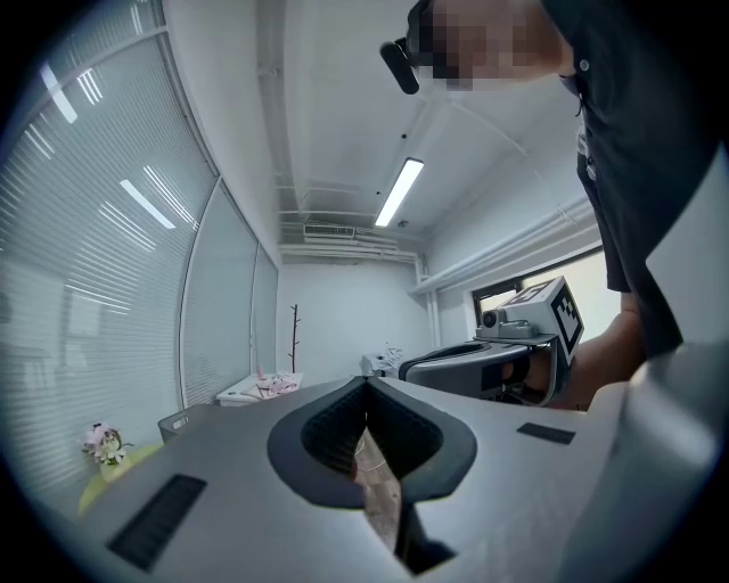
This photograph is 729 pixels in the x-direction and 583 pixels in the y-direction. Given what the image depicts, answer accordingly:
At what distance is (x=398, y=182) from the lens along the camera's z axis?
1747 mm

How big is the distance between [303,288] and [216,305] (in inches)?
82.96

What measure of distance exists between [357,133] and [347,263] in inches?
93.60

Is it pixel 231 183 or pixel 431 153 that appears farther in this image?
pixel 431 153

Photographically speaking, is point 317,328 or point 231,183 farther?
point 317,328

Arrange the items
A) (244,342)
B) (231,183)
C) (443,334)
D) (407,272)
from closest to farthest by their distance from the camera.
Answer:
(231,183) < (244,342) < (443,334) < (407,272)

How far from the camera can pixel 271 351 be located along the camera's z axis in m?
2.480

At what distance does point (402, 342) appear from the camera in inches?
134.36

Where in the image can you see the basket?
(183, 424)

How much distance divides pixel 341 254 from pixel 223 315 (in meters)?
2.378

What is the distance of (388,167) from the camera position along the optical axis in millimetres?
2133

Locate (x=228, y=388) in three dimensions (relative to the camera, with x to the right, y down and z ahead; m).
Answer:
(-1.120, 0.802, 1.095)

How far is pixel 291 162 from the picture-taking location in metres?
1.848

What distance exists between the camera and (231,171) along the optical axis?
42.21 inches

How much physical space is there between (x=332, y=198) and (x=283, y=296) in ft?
6.499

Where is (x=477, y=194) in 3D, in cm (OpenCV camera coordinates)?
(181.4, -156.4, 220.1)

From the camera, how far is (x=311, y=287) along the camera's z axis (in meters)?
3.276

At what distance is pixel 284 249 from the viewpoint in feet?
9.732
